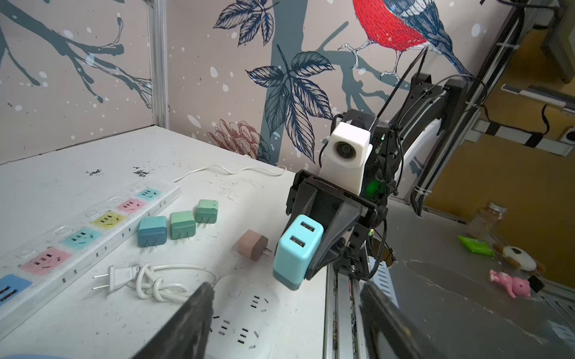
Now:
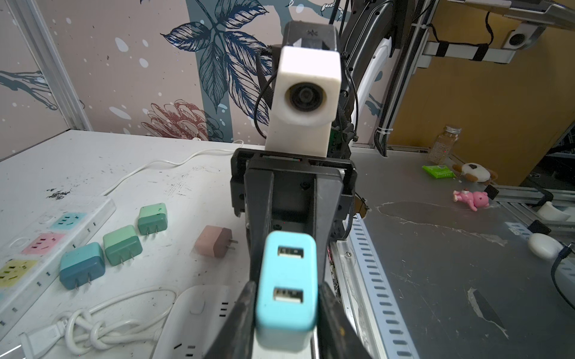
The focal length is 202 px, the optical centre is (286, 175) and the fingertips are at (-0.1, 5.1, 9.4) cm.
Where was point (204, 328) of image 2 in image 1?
[238, 310]
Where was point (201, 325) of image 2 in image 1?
[236, 308]
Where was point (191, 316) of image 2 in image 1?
[229, 297]
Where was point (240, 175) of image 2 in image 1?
[297, 185]
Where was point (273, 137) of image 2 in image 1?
[324, 169]
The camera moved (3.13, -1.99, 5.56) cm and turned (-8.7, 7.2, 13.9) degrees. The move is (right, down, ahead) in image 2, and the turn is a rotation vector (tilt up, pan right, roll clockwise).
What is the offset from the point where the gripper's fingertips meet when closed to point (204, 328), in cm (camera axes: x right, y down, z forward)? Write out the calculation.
In image 1: (238, 310)
Lens distortion: small
Without the rotation = (238, 310) rotated by (8.7, -7.2, -13.9) degrees = (245, 282)
Shift in y = 282 - 328 = -46 px
Pixels from centre = 282 - 175 = 107 px
Depth = (focal length · move down - pixels from centre · move ahead) / shift = (202 · (-1.99) - 107 · 5.56) / (-46) = (-401.98 - 594.92) / (-46) = -996.9 / (-46) = 21.7 cm
Right of the camera ≈ -8.8 cm
Down from the camera ≈ 15.4 cm
From the fingertips = (right, down, depth) - fingertips = (-8.8, 15.4, 21.7) - (-0.1, 5.1, 9.4) = (-8.7, 10.3, 12.3) cm
Between the fingers? no
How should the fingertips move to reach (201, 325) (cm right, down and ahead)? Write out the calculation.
In image 1: (236, 308)
Lens distortion: small
Without the rotation = (236, 308) rotated by (8.7, -7.2, -13.9) degrees = (242, 281)
Shift in y = 281 - 325 = -44 px
Pixels from centre = 281 - 175 = 106 px
Depth = (focal length · move down - pixels from centre · move ahead) / shift = (202 · (-1.99) - 106 · 5.56) / (-44) = (-401.98 - 589.36) / (-44) = -991.34 / (-44) = 22.5 cm
Right of the camera ≈ -9.4 cm
Down from the camera ≈ 15.8 cm
From the fingertips = (right, down, depth) - fingertips = (-9.4, 15.8, 22.5) - (-0.1, 5.1, 9.4) = (-9.3, 10.7, 13.1) cm
Between the fingers? no
